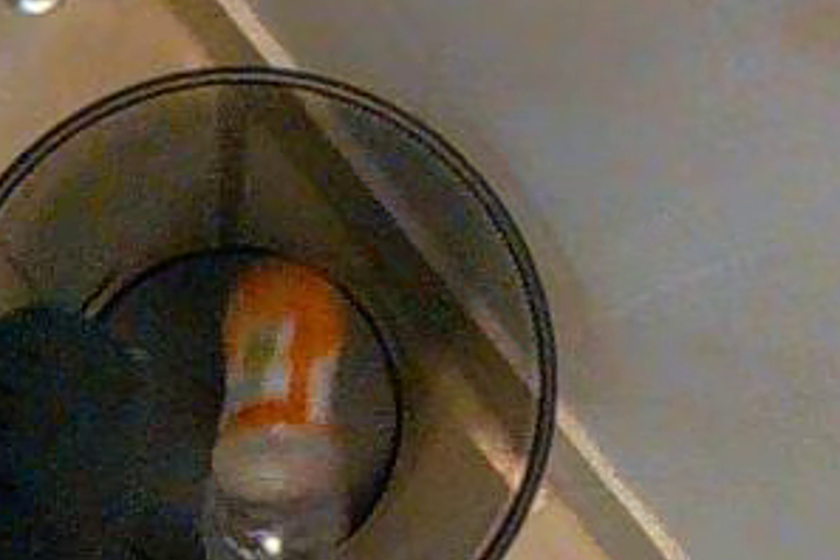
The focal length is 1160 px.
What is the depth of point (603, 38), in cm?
38.3
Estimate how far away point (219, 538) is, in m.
0.530
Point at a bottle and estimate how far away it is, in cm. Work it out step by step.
Position in the image: (278, 499)
Edges: (213, 459), (340, 459)
Size in the image = 340 - 213 = 127 px
Actual size ≈ 6.2 cm
Distance from the camera = focal length × actual size / size in the image = 1160 × 6.2 / 127 = 56.6 cm
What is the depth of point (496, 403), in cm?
59.5
